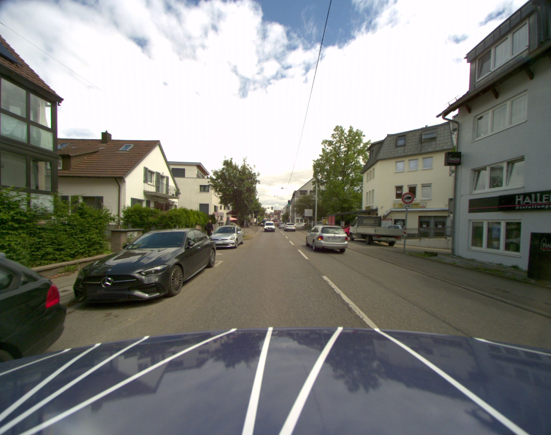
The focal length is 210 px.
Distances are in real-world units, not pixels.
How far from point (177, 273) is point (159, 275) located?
587mm

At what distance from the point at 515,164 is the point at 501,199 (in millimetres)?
1486

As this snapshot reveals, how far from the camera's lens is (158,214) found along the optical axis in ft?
42.4

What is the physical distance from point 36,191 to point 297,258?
1197 cm

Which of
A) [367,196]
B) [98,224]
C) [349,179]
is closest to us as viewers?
[98,224]

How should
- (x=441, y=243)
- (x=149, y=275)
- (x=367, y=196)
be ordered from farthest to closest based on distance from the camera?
(x=367, y=196) > (x=441, y=243) > (x=149, y=275)

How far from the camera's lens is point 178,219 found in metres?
13.0

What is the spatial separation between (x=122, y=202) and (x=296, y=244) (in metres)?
13.3

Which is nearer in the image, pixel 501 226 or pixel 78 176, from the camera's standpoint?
pixel 501 226

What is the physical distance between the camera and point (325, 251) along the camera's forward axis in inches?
407

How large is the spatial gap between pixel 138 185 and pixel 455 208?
2157 cm

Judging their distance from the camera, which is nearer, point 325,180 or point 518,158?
point 518,158

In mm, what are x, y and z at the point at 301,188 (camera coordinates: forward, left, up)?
(66253, -8103, 9023)

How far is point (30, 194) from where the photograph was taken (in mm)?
8094

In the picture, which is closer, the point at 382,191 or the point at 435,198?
the point at 435,198

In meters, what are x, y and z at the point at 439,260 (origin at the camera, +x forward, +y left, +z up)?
(10.15, -7.93, -2.12)

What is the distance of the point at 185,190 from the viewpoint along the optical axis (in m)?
30.1

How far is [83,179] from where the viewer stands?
15017 millimetres

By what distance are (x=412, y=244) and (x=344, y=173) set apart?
26519 millimetres

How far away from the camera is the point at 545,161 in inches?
311

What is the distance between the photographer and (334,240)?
1021 centimetres

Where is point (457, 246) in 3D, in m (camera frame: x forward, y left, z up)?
(11.27, -9.76, -1.56)

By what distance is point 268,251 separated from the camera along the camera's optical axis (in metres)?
11.9
